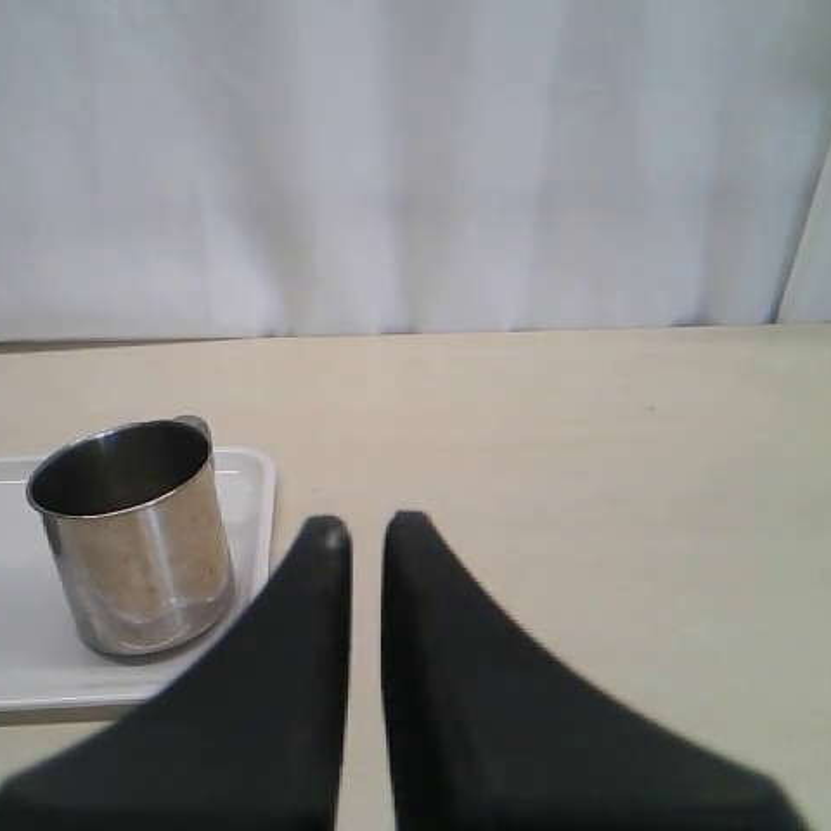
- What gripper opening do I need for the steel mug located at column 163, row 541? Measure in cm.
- Close to 7.2 cm.
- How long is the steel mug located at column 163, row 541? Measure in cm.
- Estimated 10.6 cm.
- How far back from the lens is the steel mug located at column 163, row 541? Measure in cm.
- That's 36.4 cm.
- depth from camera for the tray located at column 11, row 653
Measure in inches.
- It's roughly 15.8 in from the lens.
